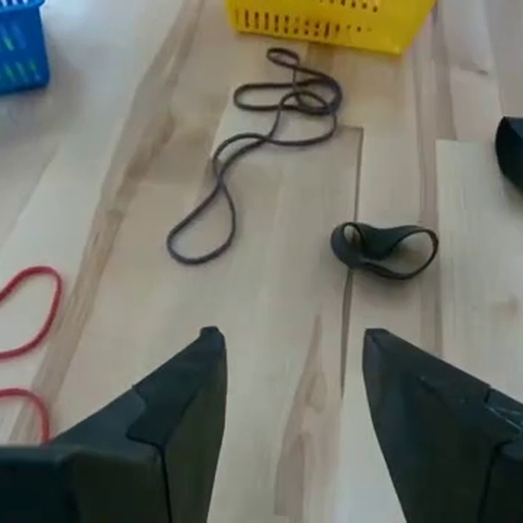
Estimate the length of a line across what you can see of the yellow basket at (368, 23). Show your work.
Physical size: about 12.5 cm
Edge pixels: (234, 26), (420, 26)
Size in pixels = 420 - 234 = 186 px
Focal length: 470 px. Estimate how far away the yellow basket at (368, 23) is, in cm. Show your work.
Distance = focal length * physical size / size in pixels = 470 * 12.5 / 186 = 31.6 cm
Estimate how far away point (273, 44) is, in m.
0.329
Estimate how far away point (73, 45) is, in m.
0.324
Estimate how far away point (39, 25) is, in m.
0.263
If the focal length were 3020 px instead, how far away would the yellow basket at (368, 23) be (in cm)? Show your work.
Distance = focal length * physical size / size in pixels = 3020 * 12.5 / 186 = 203.0 cm
